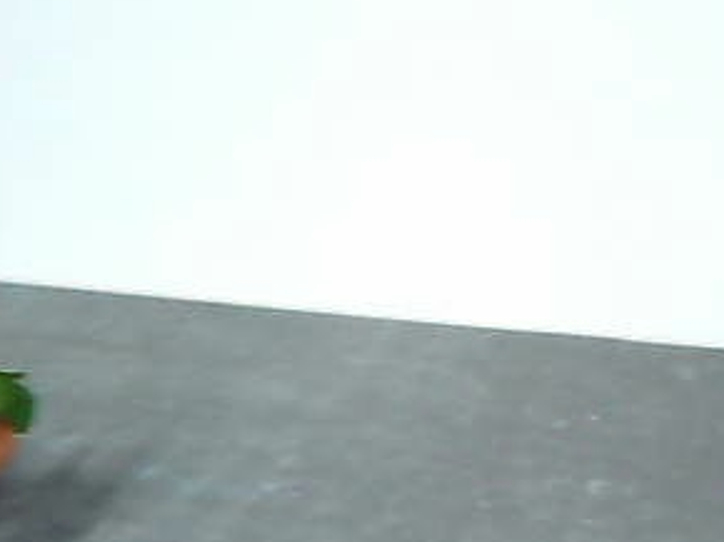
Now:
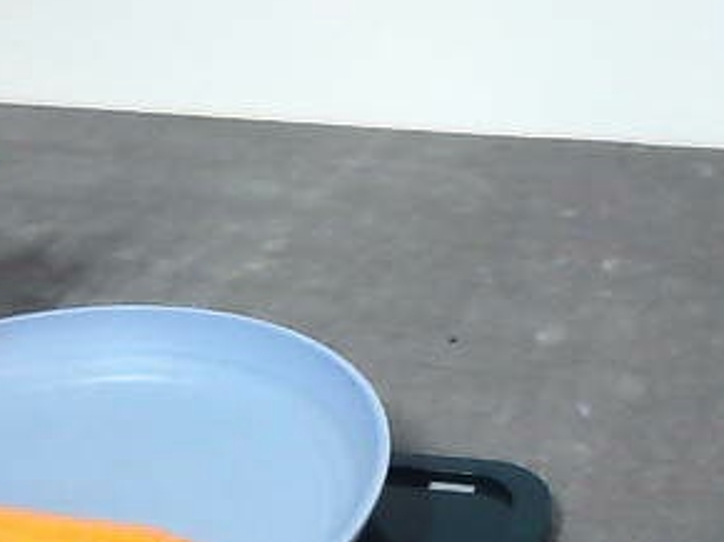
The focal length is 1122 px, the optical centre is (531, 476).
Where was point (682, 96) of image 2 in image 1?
[665, 300]
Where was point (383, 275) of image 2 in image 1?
[385, 499]
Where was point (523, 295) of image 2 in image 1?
[513, 523]
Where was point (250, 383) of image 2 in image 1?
out of view
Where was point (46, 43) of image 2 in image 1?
[75, 235]
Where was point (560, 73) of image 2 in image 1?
[552, 277]
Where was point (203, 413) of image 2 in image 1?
out of view
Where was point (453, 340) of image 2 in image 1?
out of view
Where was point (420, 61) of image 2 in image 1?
[423, 262]
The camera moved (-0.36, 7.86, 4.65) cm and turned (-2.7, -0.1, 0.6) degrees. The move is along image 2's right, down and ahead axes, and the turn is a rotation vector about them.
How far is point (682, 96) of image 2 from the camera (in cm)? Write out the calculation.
Match in image 1: (665, 300)
Lens distortion: small
With the camera's turn undone = (665, 300) rotated by (2.7, 0.1, -0.6) degrees = (666, 244)
Shift in y = 244 - 96 = 148 px
Pixels from centre = 244 - 476 = -232 px
Depth = (focal length * move down - pixels from centre * move ahead) / shift = (1122 * 7.86 - (-232) * 4.65) / 148 = (8818.92 - (-1078.8)) / 148 = 9897.72 / 148 = 66.9 cm
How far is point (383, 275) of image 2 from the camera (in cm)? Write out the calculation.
Match in image 1: (385, 499)
Lens distortion: small
With the camera's turn undone = (385, 499) rotated by (2.7, 0.1, -0.6) degrees = (387, 448)
Shift in y = 448 - 275 = 173 px
Pixels from centre = 448 - 476 = -28 px
Depth = (focal length * move down - pixels from centre * move ahead) / shift = (1122 * 7.86 - (-28) * 4.65) / 173 = (8818.92 - (-130.2)) / 173 = 8949.12 / 173 = 51.7 cm
